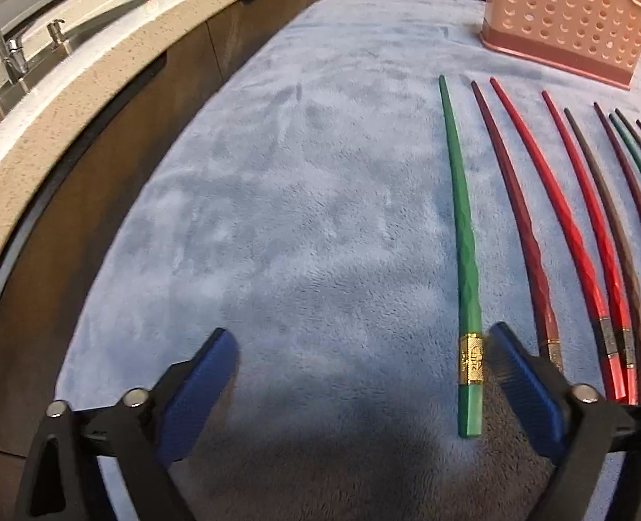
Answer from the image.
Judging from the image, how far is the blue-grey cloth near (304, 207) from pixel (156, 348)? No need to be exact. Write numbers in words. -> Ninety-nine millimetres.
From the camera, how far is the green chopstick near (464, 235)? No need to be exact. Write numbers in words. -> One hundred forty millimetres.
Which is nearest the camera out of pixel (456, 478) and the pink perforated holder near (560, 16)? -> Pixel (456, 478).
